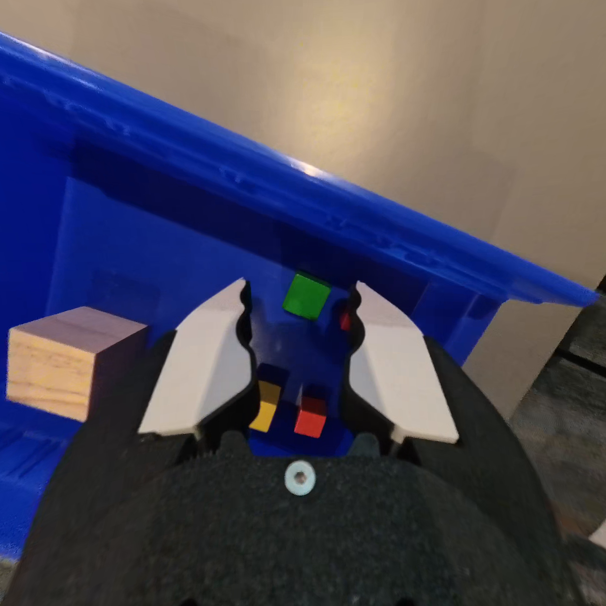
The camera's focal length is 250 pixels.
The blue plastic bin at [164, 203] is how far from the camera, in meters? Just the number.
0.177
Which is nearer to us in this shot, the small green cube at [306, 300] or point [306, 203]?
point [306, 203]
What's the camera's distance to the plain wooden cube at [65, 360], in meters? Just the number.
0.151
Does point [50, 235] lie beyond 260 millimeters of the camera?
No.
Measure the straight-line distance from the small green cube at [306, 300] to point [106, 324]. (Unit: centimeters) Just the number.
14.4
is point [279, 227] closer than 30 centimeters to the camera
Yes.
